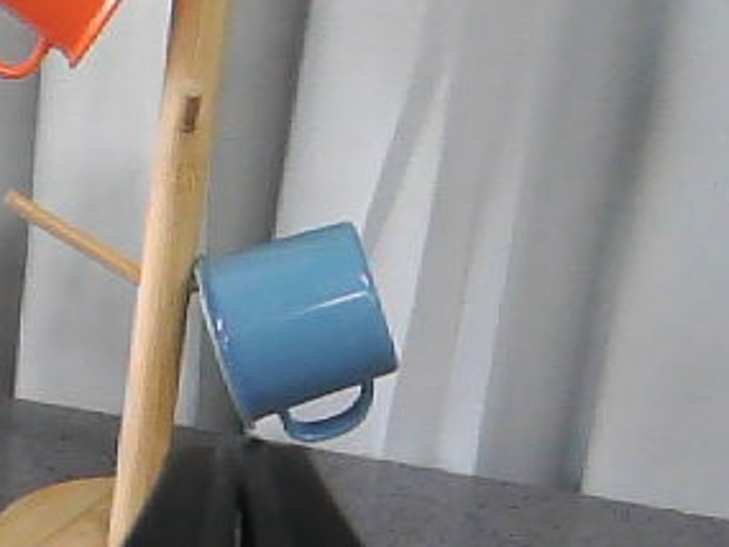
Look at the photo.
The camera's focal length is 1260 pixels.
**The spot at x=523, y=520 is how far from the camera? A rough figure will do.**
67 cm.

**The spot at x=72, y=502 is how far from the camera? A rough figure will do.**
About 58 cm.

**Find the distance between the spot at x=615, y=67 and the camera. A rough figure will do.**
65 cm, roughly.

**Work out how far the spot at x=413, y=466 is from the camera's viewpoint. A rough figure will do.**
It's about 70 cm away.

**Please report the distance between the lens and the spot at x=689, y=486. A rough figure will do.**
Estimated at 70 cm.

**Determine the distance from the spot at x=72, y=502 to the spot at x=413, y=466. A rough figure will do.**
My estimate is 20 cm.

